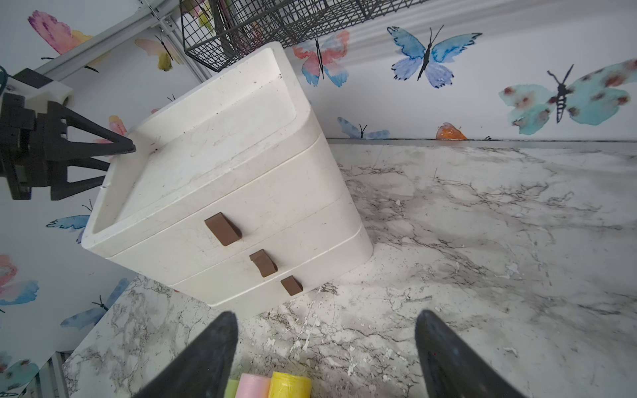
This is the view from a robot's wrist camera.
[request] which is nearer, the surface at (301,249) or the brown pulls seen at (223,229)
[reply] Pretty sure it's the brown pulls seen at (223,229).
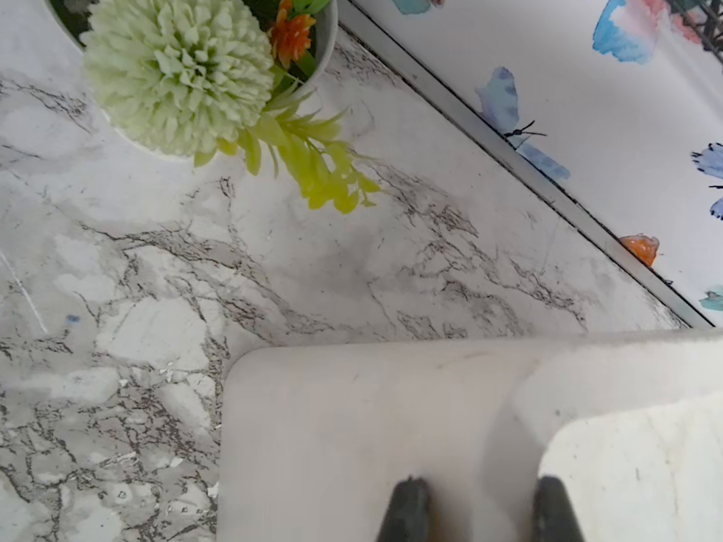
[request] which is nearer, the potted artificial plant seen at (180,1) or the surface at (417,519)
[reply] Pretty sure it's the surface at (417,519).
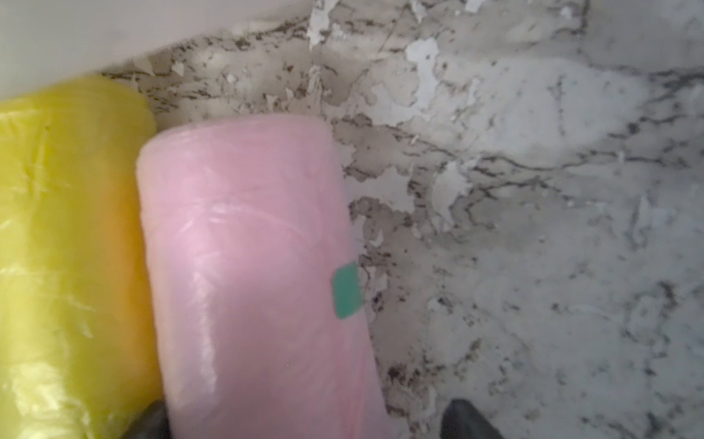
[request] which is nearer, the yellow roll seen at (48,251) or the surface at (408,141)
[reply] Pretty sure it's the yellow roll seen at (48,251).
